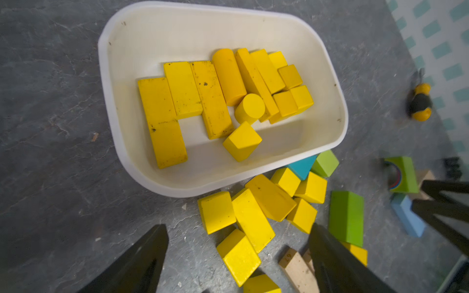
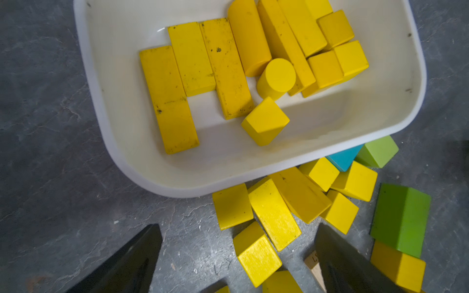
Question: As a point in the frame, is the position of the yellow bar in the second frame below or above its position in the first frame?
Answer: Above.

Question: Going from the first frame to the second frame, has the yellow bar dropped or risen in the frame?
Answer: Risen.

